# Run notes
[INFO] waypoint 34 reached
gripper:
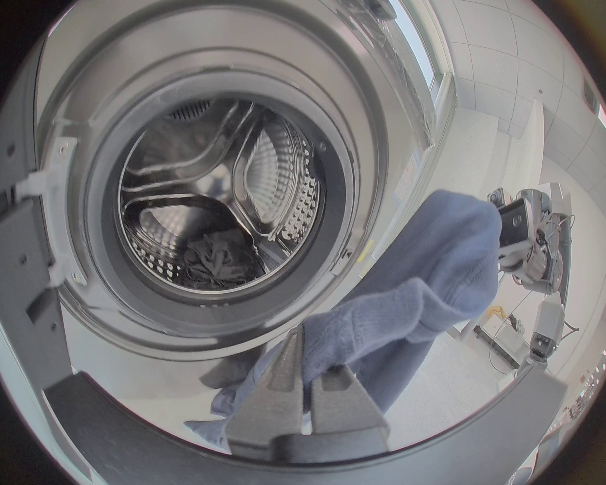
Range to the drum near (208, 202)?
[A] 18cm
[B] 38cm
B
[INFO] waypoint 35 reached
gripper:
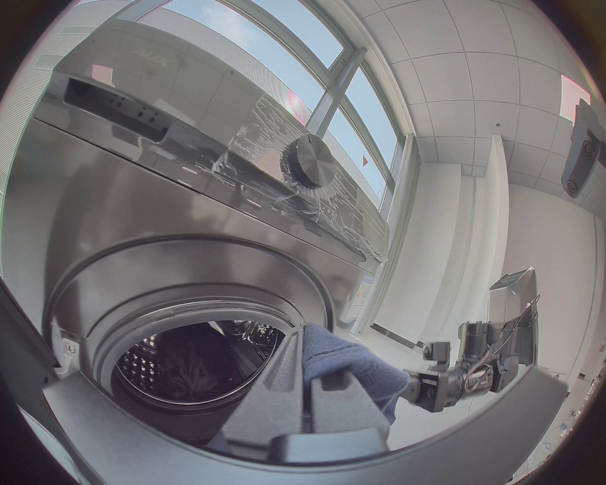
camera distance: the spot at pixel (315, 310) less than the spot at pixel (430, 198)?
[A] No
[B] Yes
B
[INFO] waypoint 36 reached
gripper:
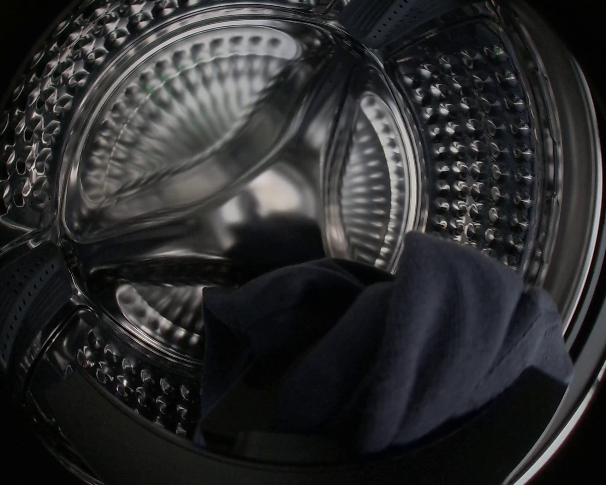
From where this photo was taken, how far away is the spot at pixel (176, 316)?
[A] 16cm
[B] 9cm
A
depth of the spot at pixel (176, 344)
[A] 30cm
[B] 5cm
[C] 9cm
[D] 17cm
D
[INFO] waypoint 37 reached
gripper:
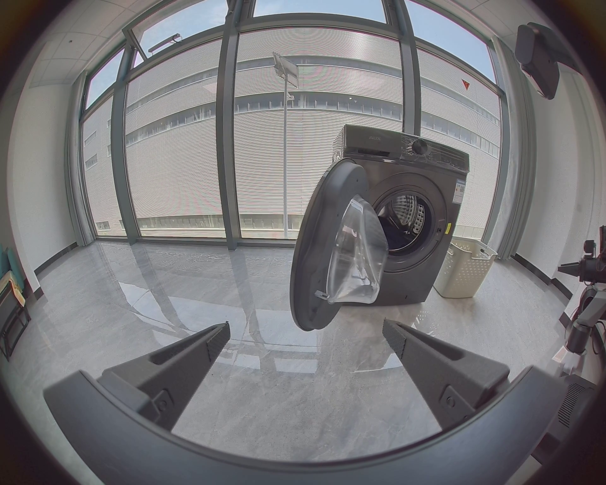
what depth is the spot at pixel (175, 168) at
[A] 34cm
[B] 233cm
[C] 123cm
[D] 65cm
C
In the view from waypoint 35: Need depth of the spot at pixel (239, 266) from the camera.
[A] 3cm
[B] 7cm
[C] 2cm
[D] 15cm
D
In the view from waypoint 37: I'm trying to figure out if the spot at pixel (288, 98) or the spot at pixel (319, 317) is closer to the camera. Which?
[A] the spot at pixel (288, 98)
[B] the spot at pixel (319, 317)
B
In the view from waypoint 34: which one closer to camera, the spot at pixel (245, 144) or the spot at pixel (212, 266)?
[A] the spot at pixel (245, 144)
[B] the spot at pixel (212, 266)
B
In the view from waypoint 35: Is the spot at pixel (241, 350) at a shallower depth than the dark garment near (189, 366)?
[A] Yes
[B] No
B
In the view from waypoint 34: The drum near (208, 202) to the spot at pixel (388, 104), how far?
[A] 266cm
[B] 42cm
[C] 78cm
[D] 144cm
B
